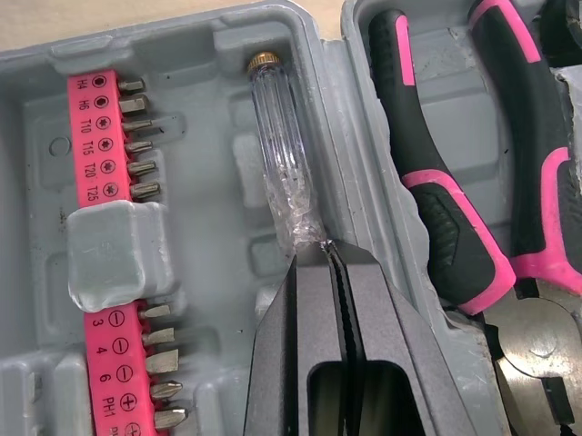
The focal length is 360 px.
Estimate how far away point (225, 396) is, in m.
0.104
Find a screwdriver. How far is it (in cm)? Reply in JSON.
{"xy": [471, 274], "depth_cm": 10.0}
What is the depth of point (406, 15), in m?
0.126
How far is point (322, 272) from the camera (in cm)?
7.4
